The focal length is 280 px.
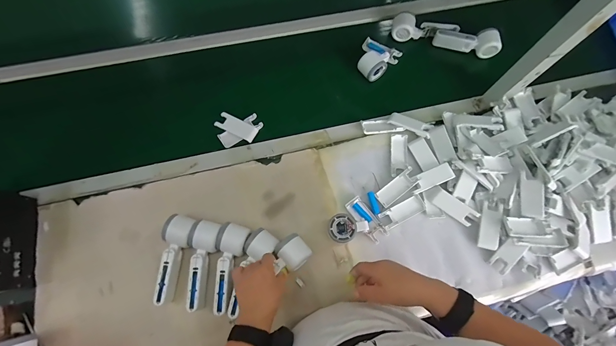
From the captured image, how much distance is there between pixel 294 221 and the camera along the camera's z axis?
0.622 meters

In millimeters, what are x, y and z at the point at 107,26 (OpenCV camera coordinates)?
(-890, -651, 1260)

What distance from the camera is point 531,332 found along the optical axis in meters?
0.366

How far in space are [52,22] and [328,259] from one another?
1421 millimetres

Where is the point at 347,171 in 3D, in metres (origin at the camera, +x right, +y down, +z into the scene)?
(0.091, -0.004, 0.652)

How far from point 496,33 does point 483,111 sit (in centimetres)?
21.1

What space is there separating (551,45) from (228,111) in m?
0.719

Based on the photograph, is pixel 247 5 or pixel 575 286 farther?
pixel 247 5

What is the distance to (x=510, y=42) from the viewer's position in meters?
0.713

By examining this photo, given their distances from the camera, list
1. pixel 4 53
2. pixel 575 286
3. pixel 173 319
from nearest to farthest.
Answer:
pixel 173 319 < pixel 575 286 < pixel 4 53

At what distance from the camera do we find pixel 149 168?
63.9 centimetres

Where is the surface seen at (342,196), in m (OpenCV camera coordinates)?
(0.076, 0.053, 0.634)

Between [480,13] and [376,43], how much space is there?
287 mm

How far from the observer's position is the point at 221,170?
63.9 centimetres

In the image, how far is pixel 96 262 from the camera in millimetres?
566

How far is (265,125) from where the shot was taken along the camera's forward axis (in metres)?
0.677

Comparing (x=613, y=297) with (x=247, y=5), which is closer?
(x=613, y=297)

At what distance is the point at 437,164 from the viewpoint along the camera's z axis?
0.642 m

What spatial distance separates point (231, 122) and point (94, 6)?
104.0cm

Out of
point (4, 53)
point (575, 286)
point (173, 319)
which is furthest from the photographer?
point (4, 53)

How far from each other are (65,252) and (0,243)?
0.095 m

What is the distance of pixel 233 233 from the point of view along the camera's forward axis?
0.557m

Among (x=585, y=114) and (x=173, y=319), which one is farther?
(x=585, y=114)
